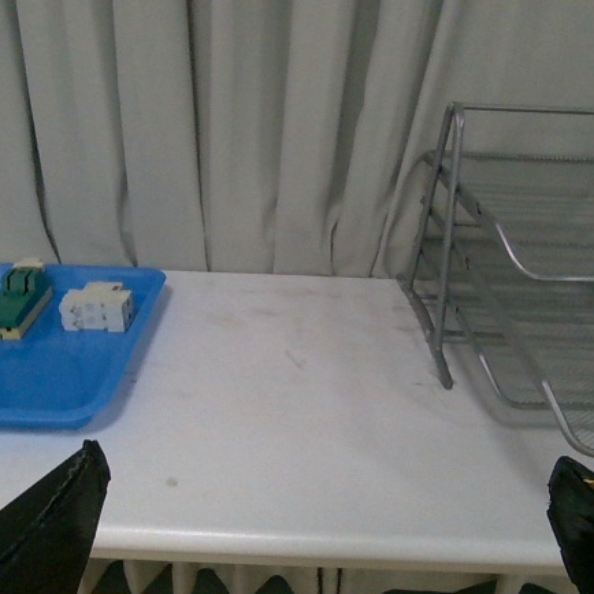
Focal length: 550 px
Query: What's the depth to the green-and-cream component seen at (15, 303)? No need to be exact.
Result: 66 centimeters
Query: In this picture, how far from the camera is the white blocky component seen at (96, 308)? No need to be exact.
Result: 65 centimeters
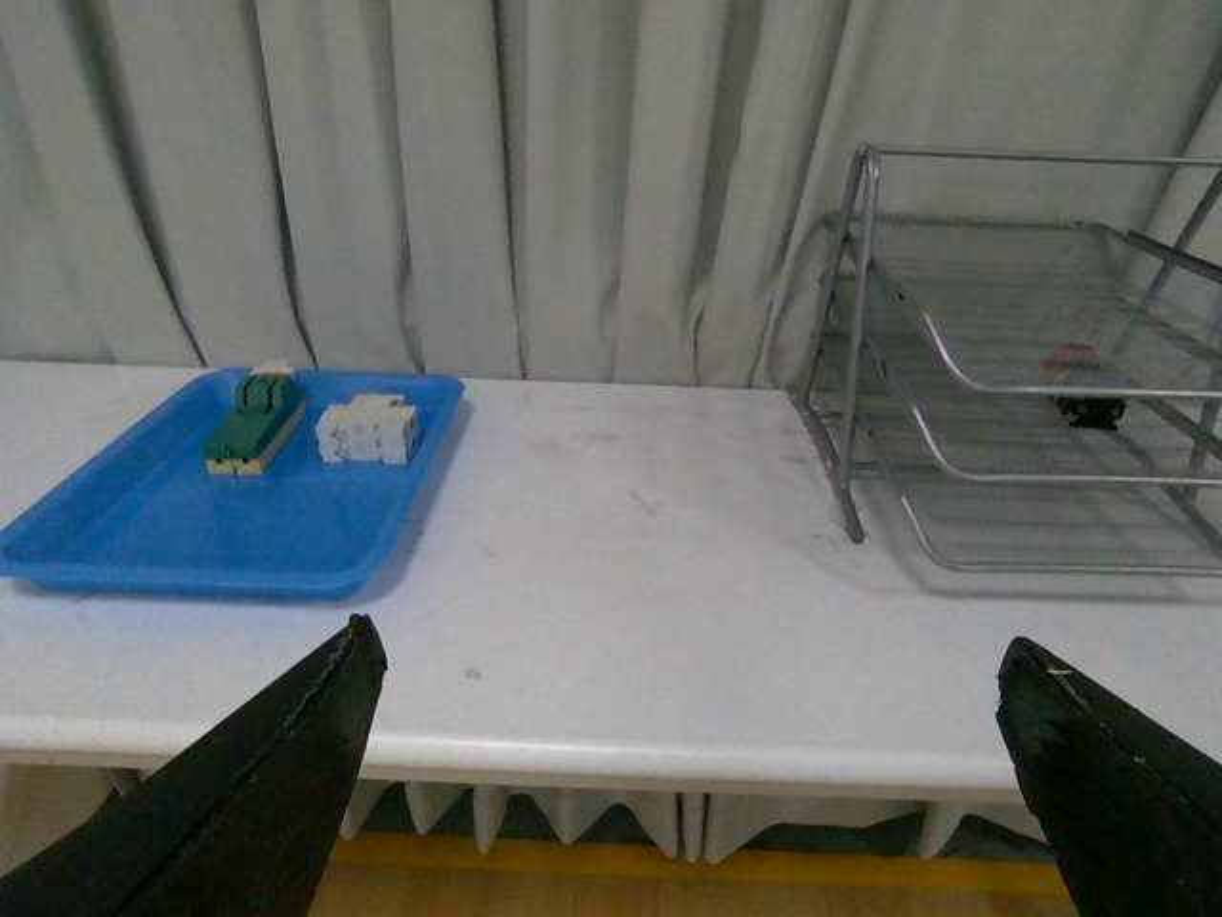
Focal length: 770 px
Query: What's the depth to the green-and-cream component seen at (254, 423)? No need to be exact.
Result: 66 centimeters
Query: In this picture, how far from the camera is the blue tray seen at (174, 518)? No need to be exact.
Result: 58 centimeters
